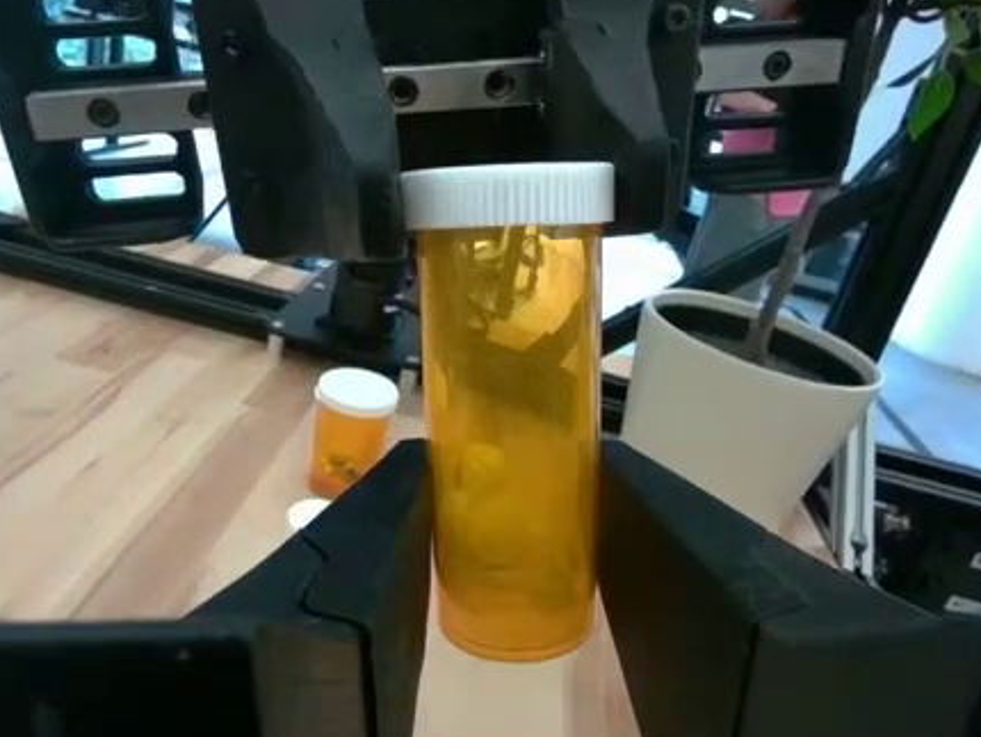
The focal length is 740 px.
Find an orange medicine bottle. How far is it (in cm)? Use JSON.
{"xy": [505, 222], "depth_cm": 8.9}
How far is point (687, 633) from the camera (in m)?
0.071
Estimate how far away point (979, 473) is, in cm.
60.6
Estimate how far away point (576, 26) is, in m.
0.128
